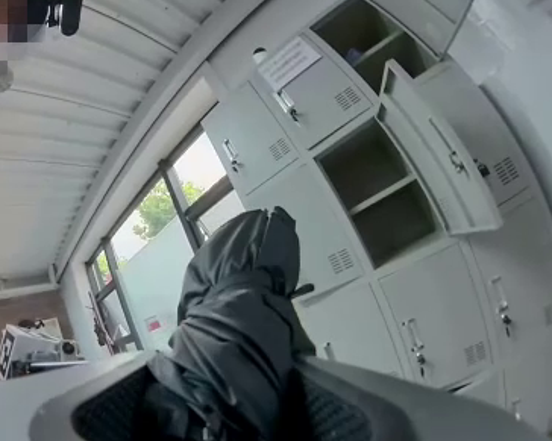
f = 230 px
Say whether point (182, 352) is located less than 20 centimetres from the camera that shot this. yes
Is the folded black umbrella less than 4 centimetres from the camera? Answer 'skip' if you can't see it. no
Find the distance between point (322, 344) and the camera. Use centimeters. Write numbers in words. seventy-seven centimetres
